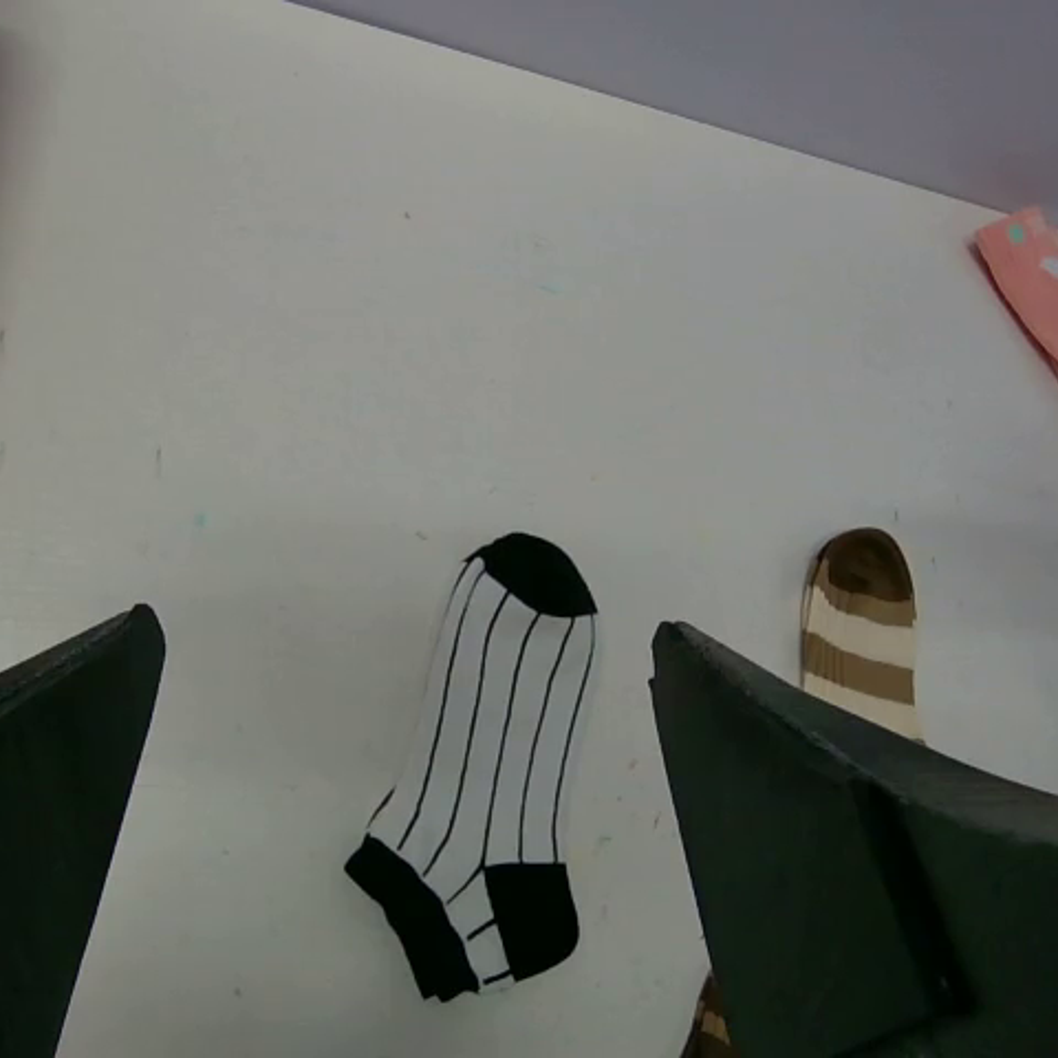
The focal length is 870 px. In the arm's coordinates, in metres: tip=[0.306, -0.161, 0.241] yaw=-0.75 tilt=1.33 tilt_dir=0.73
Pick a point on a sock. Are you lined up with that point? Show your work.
Sock: pixel (457, 858)
Going straight down, the gripper lands at: (216, 800)
Error right in the image ≈ 0.103 m
Error up in the image ≈ -0.018 m
Image right, in the arm's axes = (cos(yaw), sin(yaw)) = (cos(-0.75), sin(-0.75)) = (0.732, -0.682)
Image up, in the arm's axes = (-sin(yaw), cos(yaw)) = (0.682, 0.732)
Move = error right × image right + error up × image up = 0.103 × (0.732, -0.682) + (-0.018) × (0.682, 0.732) = (0.063, -0.083) m
Target = tip + move = (0.306, -0.161) + (0.063, -0.083) = (0.369, -0.244) m
Length of the move = √(0.063² + (-0.083)²) = 0.104 m
Lined up (within 0.02 m)? 0.104 ≥ 0.02, so no
